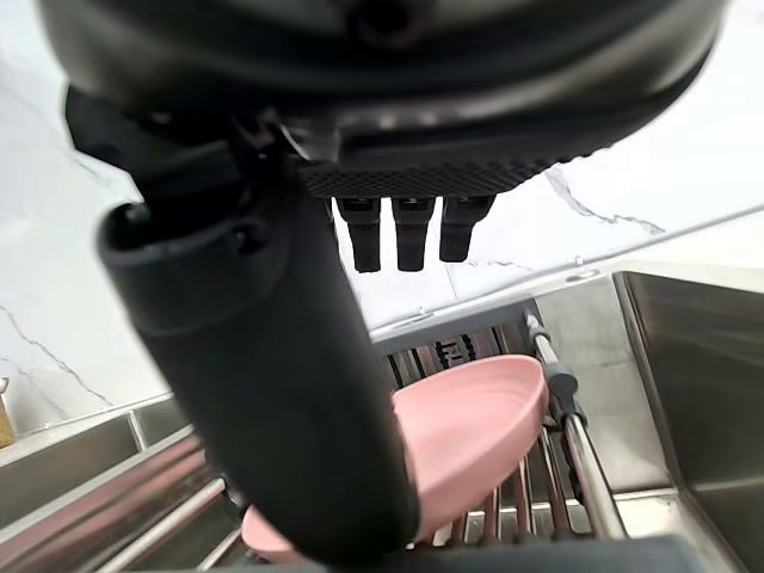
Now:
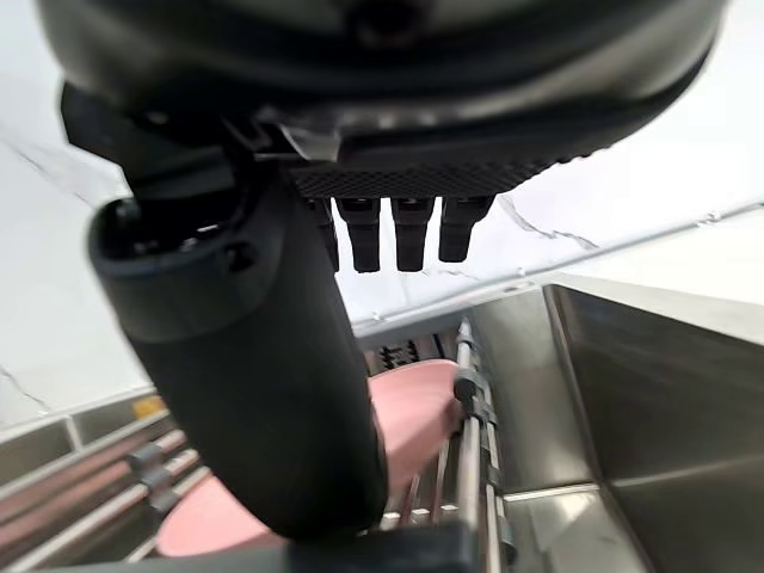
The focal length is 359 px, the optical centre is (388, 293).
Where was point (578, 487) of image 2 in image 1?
[656, 492]
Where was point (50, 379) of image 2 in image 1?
[111, 375]
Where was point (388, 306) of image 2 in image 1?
[434, 299]
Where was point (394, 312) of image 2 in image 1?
[441, 305]
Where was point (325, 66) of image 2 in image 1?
on the gripper
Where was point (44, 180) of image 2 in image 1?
[99, 186]
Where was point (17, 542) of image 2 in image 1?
[100, 538]
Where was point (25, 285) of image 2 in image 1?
[85, 287]
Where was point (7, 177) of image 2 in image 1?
[64, 184]
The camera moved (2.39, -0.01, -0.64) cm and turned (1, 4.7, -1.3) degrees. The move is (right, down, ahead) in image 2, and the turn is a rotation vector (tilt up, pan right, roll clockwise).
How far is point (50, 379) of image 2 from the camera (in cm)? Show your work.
In image 1: (111, 375)
Lens distortion: small
Without the rotation = (111, 375) rotated by (-1, -4.7, 1.3) degrees = (57, 381)
Disparity in x = 57 − 50 = 7 px, too small to triangulate
Depth by eye ≈ 66.6 cm
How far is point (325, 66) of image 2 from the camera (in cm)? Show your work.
In image 1: it moves with the camera, so can't triangulate
Depth by eye ≈ 4.2 cm
